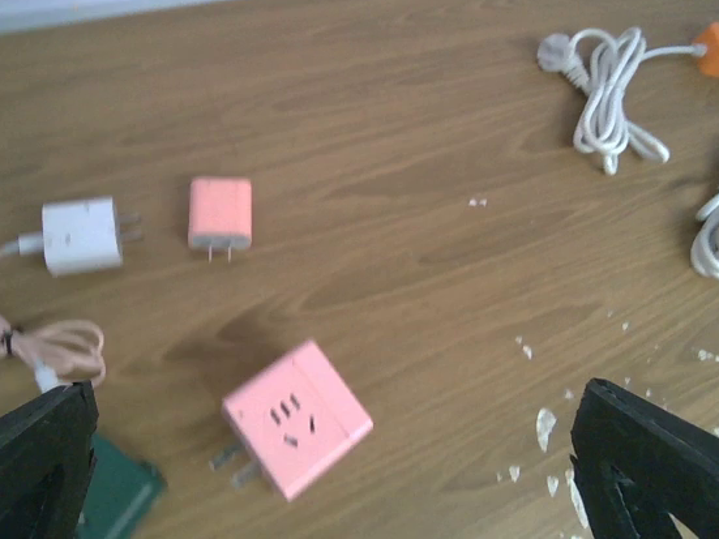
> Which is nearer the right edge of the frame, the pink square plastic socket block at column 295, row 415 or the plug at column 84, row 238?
the pink square plastic socket block
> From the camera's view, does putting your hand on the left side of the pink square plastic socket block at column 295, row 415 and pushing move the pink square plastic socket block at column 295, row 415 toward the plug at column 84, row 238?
no
